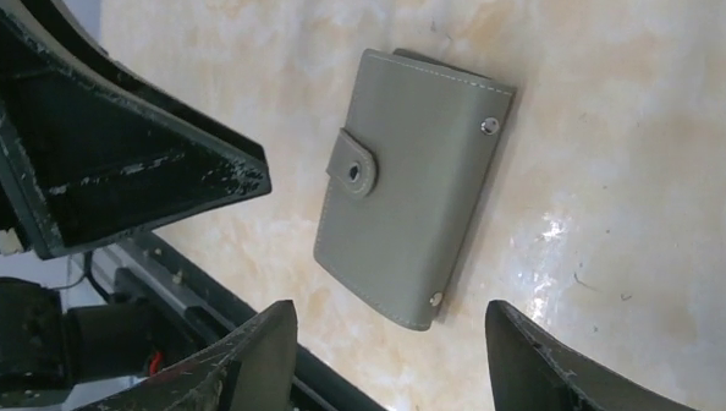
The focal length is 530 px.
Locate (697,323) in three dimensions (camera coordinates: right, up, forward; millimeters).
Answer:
(99, -35, 147)

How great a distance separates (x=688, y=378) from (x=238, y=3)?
0.344 metres

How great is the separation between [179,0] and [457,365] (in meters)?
0.379

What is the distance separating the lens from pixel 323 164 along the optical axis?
29.3cm

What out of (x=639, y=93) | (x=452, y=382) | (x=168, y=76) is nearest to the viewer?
(x=639, y=93)

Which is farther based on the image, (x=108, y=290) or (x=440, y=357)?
(x=108, y=290)

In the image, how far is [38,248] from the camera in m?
0.195

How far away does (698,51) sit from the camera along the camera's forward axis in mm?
150

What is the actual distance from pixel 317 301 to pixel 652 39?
0.676 feet

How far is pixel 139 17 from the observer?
520 millimetres

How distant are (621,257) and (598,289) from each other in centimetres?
1.4

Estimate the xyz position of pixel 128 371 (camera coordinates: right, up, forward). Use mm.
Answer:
(-192, -137, 442)

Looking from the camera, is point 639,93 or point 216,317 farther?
point 216,317

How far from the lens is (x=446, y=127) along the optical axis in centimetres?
20.3

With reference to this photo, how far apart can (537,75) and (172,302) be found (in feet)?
1.191

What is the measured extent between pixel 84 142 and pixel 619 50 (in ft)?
0.618

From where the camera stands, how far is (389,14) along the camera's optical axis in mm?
256

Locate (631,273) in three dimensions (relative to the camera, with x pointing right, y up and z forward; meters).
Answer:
(0.087, -0.022, 0.163)

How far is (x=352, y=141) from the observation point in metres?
0.241

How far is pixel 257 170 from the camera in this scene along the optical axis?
0.223m

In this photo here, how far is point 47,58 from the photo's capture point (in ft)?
0.605

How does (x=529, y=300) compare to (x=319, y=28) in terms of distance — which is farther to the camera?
(x=319, y=28)

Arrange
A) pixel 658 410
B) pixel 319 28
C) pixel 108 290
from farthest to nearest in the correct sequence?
pixel 108 290, pixel 319 28, pixel 658 410
